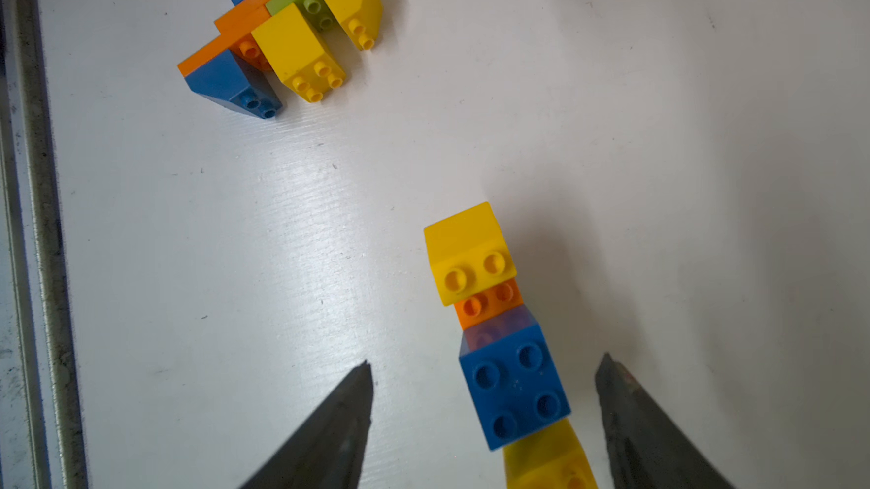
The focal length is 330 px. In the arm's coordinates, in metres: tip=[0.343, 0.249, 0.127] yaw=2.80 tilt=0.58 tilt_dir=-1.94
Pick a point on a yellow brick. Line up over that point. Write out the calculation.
Yellow brick: at (307, 69)
Spot straight below the gripper: (479, 355)
Offset right in the image ≈ -0.107 m
Offset up in the image ≈ 0.137 m
Image right, in the arm's axes = (cos(yaw), sin(yaw)) = (cos(2.80), sin(2.80)) = (-0.942, 0.335)
Image up, in the arm's axes = (-sin(yaw), cos(yaw)) = (-0.335, -0.942)
Move = offset right × image right + offset up × image up = -0.107 × (-0.942, 0.335) + 0.137 × (-0.335, -0.942) = (0.055, -0.165) m
Goal = tip + move = (0.343, 0.249) + (0.055, -0.165) = (0.398, 0.084) m
Distance to move = √(0.055² + (-0.165)²) = 0.174 m
Lined up before moving (within 0.02 m)? 0.174 ≥ 0.02, so no
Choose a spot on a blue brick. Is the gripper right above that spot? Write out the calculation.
Blue brick: at (510, 374)
Spot straight below the gripper: (479, 355)
Offset right in the image ≈ 0.011 m
Offset up in the image ≈ -0.007 m
Image right, in the arm's axes = (cos(yaw), sin(yaw)) = (cos(2.80), sin(2.80)) = (-0.942, 0.335)
Image up, in the arm's axes = (-sin(yaw), cos(yaw)) = (-0.335, -0.942)
Move = offset right × image right + offset up × image up = 0.011 × (-0.942, 0.335) + (-0.007) × (-0.335, -0.942) = (-0.008, 0.010) m
Goal = tip + move = (0.343, 0.249) + (-0.008, 0.010) = (0.335, 0.259) m
Distance to move = √((-0.008)² + 0.010²) = 0.013 m
Lined up (within 0.02 m)? 0.013 < 0.02, so yes
